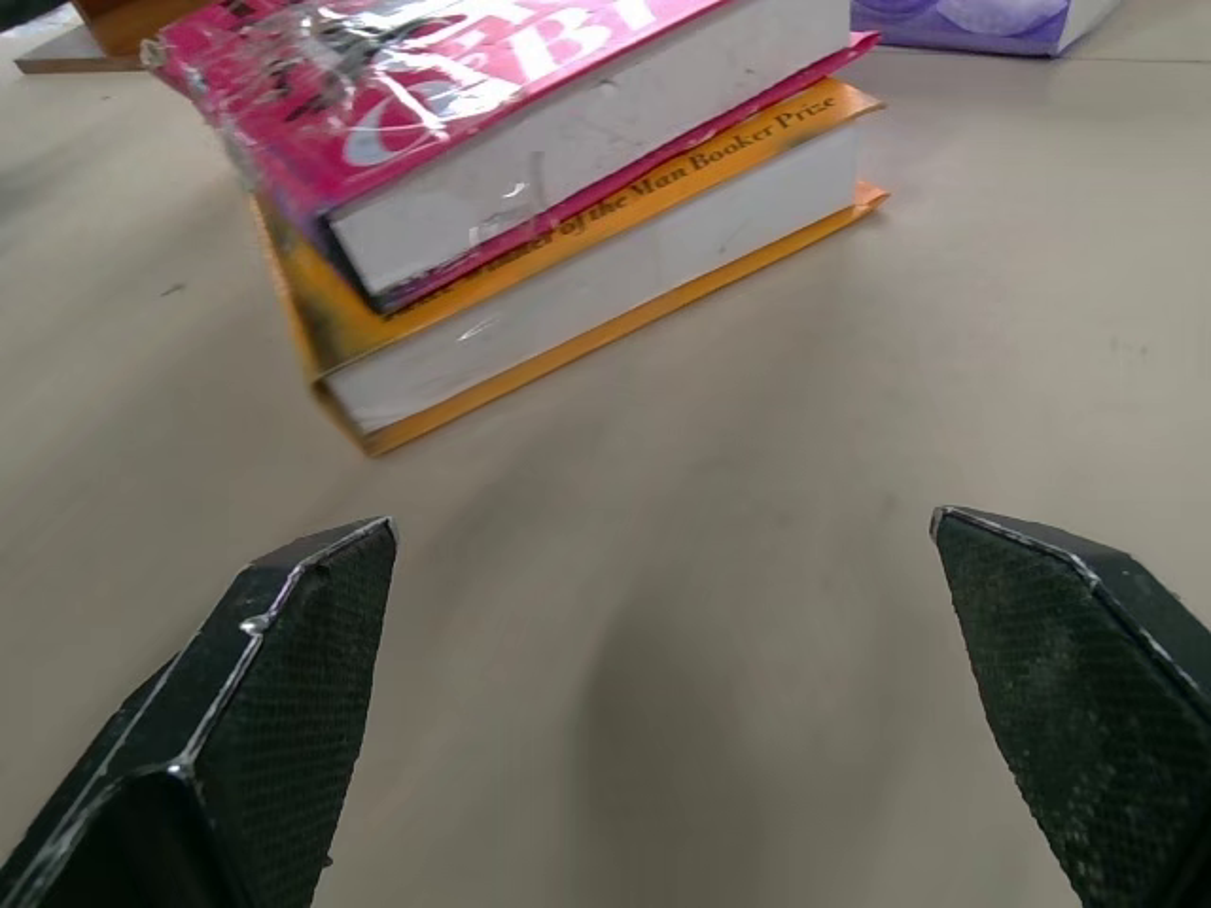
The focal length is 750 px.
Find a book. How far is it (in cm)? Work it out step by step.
Position in the image: (666, 241)
Edges: (293, 333), (875, 207)
Span in pixels = √((875 − 293)² + (333 − 207)²) = 595 px
Real span ≈ 15.1 cm
Depth = focal length × real span ÷ span in pixels = 750 × 15.1 ÷ 595 = 19.0 cm
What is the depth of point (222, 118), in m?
0.199
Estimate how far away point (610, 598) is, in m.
0.138
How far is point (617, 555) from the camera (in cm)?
14.5
